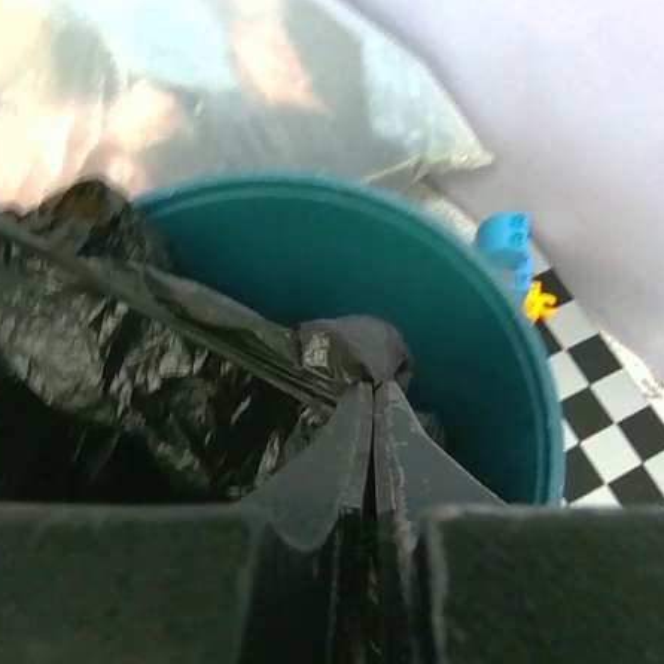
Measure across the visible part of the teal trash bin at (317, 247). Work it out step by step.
Real size ~ 19.3 cm
Opposite edges: (212, 178), (559, 422)
Size in the image = sqrt((559 - 212)**2 + (422 - 178)**2) = 424 px
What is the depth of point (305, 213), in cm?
31.9
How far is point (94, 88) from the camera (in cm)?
38.2
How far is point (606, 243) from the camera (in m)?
0.521
